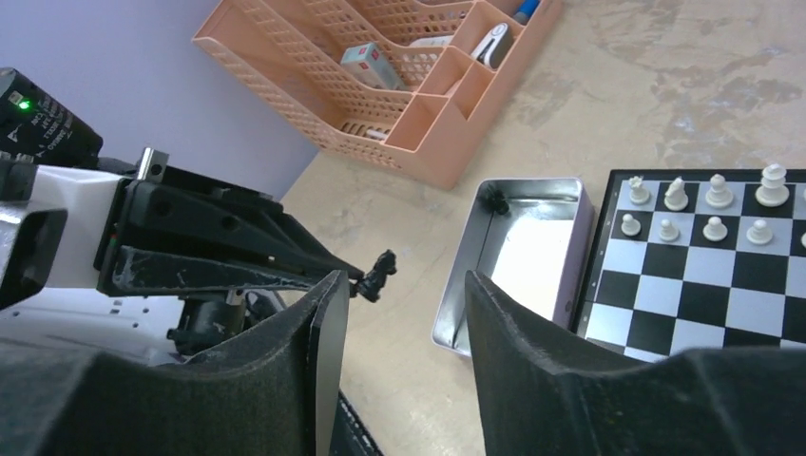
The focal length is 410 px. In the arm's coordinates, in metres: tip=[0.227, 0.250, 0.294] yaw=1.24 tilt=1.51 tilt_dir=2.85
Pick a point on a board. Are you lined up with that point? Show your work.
Board: at (692, 292)
Spot straight below the gripper: (595, 411)
Offset right in the picture ≈ 0.099 m
Offset up in the picture ≈ 0.076 m
Picture right, in the arm's axes = (cos(yaw), sin(yaw)) = (cos(1.24), sin(1.24)) = (0.325, 0.946)
Picture up, in the arm's axes = (-sin(yaw), cos(yaw)) = (-0.946, 0.325)
Move = offset right · picture right + offset up · picture up = 0.099 · (0.325, 0.946) + 0.076 · (-0.946, 0.325) = (-0.040, 0.118) m
New position = tip + move = (0.227, 0.250) + (-0.040, 0.118) = (0.187, 0.368) m
Length of the move = √((-0.040)² + 0.118²) = 0.125 m
Lined up (within 0.02 m)? 0.125 ≥ 0.02, so no
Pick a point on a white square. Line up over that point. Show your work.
White square: at (754, 306)
Spot straight below the gripper: (595, 411)
Offset right in the picture ≈ 0.132 m
Offset up in the picture ≈ 0.056 m
Picture right, in the arm's axes = (cos(yaw), sin(yaw)) = (cos(1.24), sin(1.24)) = (0.325, 0.946)
Picture up, in the arm's axes = (-sin(yaw), cos(yaw)) = (-0.946, 0.325)
Move = offset right · picture right + offset up · picture up = 0.132 · (0.325, 0.946) + 0.056 · (-0.946, 0.325) = (-0.010, 0.143) m
New position = tip + move = (0.227, 0.250) + (-0.010, 0.143) = (0.217, 0.393) m
Length of the move = √((-0.010)² + 0.143²) = 0.143 m
Lined up before the move (within 0.02 m)? 0.143 ≥ 0.02, so no
